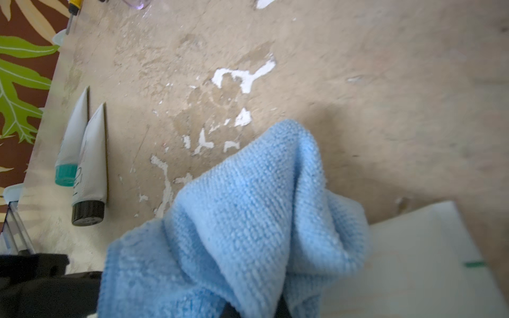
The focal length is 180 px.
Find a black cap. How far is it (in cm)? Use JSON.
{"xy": [88, 213], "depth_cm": 19.8}
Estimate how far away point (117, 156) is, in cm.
23.0
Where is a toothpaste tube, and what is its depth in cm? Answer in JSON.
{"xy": [92, 165], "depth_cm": 22.3}
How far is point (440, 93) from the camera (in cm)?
8.8
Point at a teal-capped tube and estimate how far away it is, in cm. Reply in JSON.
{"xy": [73, 143], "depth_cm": 25.5}
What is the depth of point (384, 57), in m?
0.102
